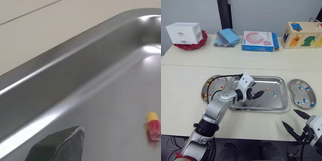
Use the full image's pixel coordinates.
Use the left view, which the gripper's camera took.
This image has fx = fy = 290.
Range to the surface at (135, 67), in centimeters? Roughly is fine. I'd say 21 cm.
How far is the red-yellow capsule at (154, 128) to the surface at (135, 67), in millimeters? About 61 mm, straight-line.
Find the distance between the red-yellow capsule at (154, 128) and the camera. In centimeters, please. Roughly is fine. 16 cm.
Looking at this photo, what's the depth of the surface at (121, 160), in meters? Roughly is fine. Its depth is about 0.15 m.
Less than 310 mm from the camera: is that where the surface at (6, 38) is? Yes
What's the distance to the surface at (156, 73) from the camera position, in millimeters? Estimated at 209 mm.
